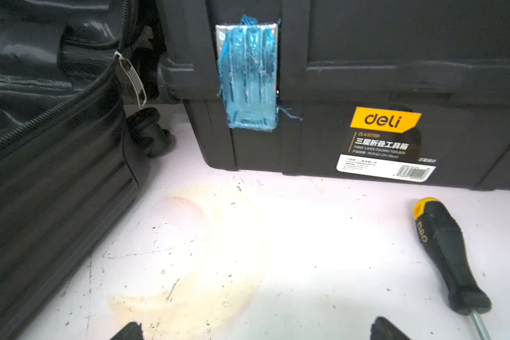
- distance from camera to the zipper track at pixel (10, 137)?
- 127 mm
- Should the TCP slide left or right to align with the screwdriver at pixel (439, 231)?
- right
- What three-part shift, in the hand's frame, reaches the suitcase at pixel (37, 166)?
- left: 135 mm, up: 40 mm, forward: 75 mm
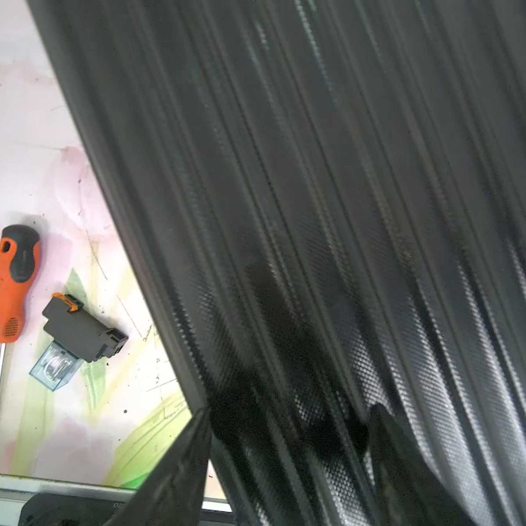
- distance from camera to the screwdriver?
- 263 mm
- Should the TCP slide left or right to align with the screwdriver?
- left
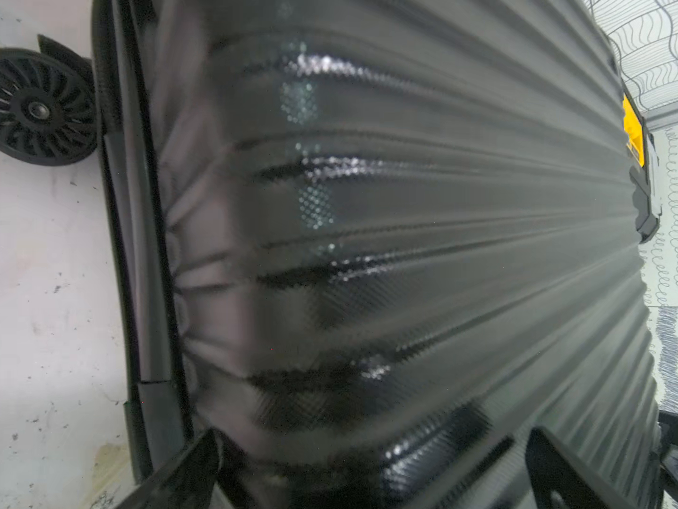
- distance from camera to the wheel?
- 172 mm
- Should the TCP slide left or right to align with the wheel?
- left
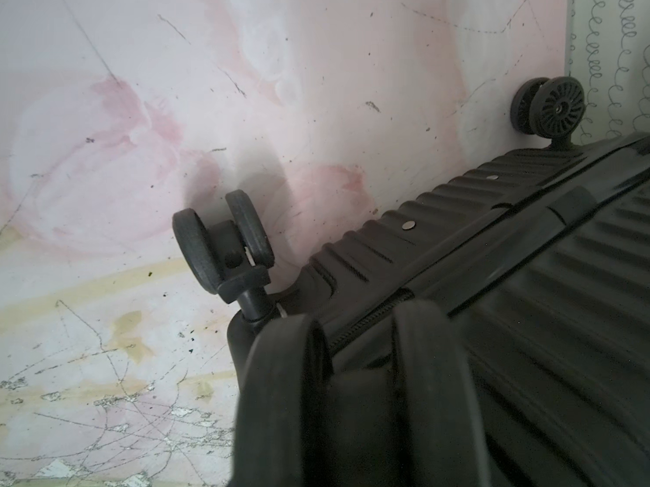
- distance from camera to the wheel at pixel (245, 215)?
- 192 mm
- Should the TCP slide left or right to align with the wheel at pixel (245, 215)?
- left
